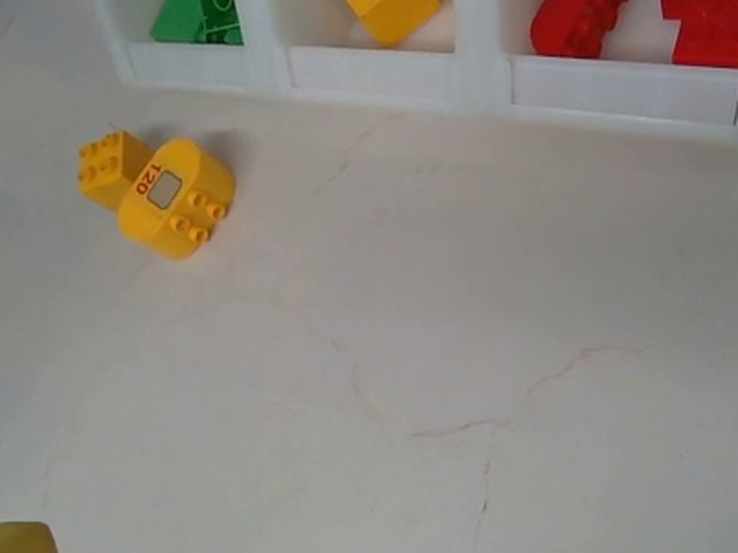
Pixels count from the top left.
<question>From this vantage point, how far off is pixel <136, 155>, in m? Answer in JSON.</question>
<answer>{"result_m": 0.420}</answer>
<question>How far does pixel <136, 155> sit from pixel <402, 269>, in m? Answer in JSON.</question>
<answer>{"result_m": 0.178}</answer>
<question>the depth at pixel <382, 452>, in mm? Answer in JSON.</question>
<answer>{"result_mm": 320}</answer>
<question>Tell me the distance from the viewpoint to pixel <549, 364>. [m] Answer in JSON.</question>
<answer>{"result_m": 0.298}</answer>
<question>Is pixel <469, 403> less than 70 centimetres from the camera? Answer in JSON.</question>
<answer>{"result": true}</answer>
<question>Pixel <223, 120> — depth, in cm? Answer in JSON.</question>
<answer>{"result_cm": 43.8}</answer>
